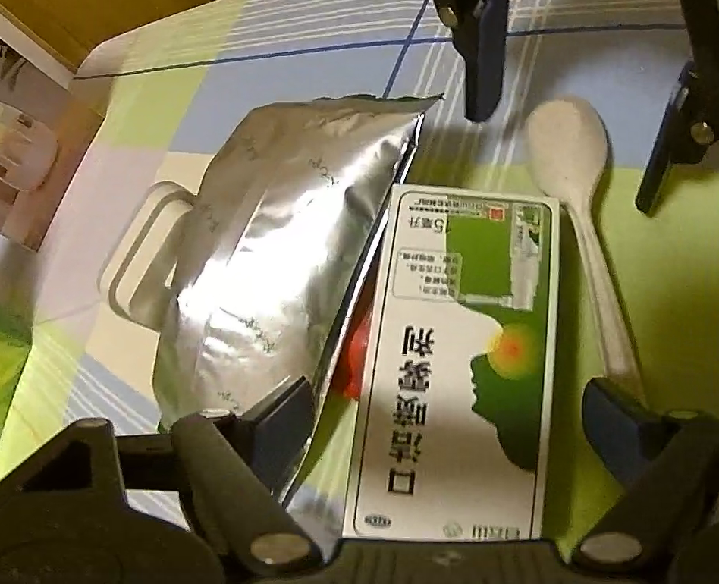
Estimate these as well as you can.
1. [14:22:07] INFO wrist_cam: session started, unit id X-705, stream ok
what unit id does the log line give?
X-705
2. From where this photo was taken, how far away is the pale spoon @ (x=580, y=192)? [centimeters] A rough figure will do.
17 centimetres.
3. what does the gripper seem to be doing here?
probably picking up or sorting items on a table
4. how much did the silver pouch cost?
can't tell from the photo
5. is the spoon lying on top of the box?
no, it's beside it
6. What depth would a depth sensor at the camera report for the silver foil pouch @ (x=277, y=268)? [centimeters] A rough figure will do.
19 centimetres.
